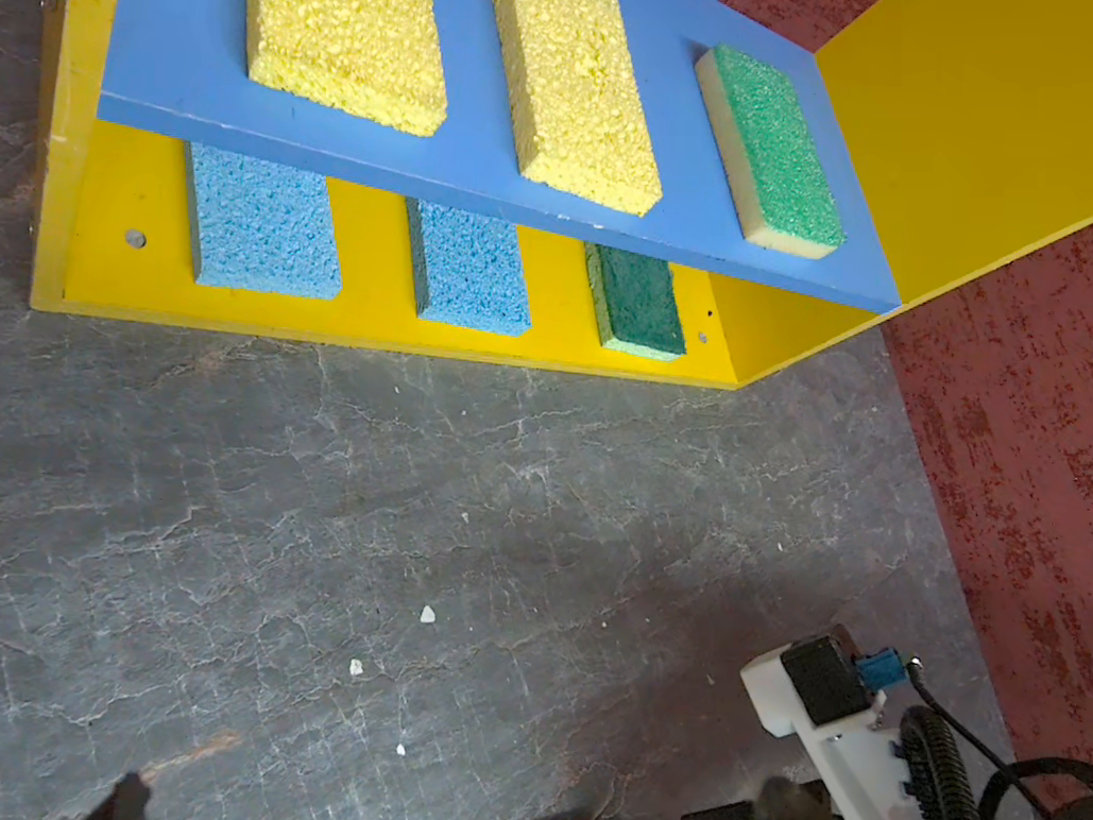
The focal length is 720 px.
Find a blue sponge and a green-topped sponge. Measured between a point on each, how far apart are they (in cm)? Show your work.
Blue sponge: at (265, 243), depth ≈ 37.6 cm
Green-topped sponge: at (782, 194), depth ≈ 40.3 cm
Difference across the image ≈ 28.5 cm
Depth difference = 40.3 - 37.6 = 2.7 cm
Distance = √(difference across the image² + depth difference²) = √(28.5² + 2.7²) = 28.6 cm
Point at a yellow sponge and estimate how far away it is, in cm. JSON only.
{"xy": [343, 31], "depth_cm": 26.6}
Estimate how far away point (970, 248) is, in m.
0.451
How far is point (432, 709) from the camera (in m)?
0.368
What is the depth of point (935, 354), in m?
0.792
